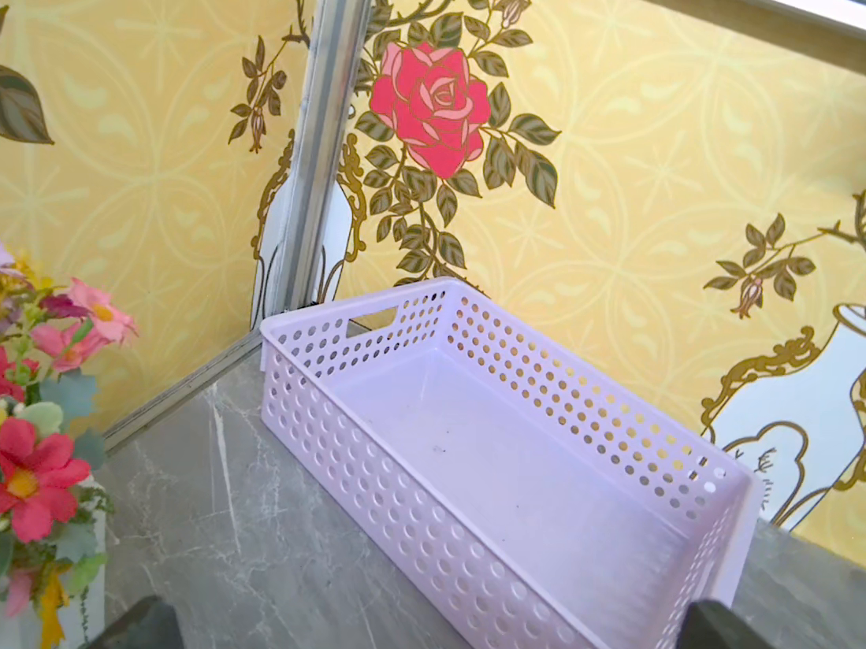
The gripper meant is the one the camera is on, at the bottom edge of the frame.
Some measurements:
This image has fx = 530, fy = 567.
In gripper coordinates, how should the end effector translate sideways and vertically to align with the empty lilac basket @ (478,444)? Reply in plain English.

The sideways and vertical offset from the gripper's axis to the empty lilac basket @ (478,444) is 2.1 inches right and 8.7 inches down.

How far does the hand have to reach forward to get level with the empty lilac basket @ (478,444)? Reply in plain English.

The axial distance from the jaws to the empty lilac basket @ (478,444) is 13.0 inches.

